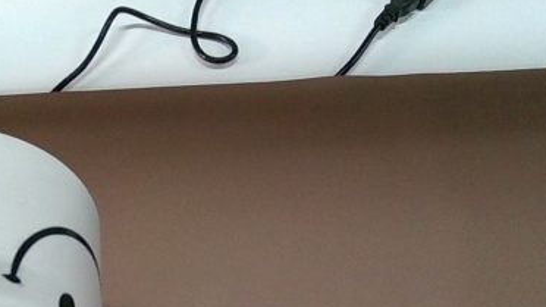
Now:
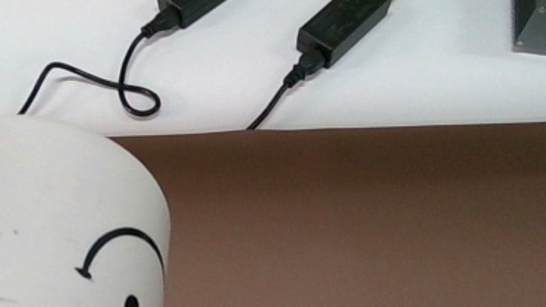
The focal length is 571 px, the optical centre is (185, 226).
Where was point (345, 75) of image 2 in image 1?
[442, 16]
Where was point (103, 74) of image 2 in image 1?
[173, 19]
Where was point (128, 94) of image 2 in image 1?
[201, 41]
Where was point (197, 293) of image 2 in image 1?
[291, 251]
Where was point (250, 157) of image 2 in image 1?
[341, 105]
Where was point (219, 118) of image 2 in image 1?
[303, 65]
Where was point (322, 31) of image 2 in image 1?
out of view
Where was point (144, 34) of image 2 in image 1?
out of view
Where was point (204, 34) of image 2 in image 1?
out of view
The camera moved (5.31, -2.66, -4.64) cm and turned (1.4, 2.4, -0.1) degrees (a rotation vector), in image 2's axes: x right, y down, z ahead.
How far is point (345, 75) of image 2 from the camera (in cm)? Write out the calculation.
Match in image 1: (442, 16)
Lens distortion: small
Without the rotation = (442, 16) rotated by (-1.4, -2.4, 0.1) degrees = (412, 36)
Disparity in x = 412 - 345 = 67 px
Pixels from centre = 412 - 185 = 227 px
Depth = (focal length * move right - pixels from centre * move ahead) / disparity = (571 * 5.31 - 227 * (-4.64)) / 67 = (3032.01 - (-1053.28)) / 67 = 4085.29 / 67 = 61.0 cm
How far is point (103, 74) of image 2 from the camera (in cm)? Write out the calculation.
Match in image 1: (173, 19)
Lens distortion: small
Without the rotation = (173, 19) rotated by (-1.4, -2.4, 0.1) degrees = (150, 34)
Disparity in x = 150 - 103 = 47 px
Pixels from centre = 150 - 185 = -35 px
Depth = (focal length * move right - pixels from centre * move ahead) / disparity = (571 * 5.31 - (-35) * (-4.64)) / 47 = (3032.01 - 162.4) / 47 = 2869.61 / 47 = 61.1 cm
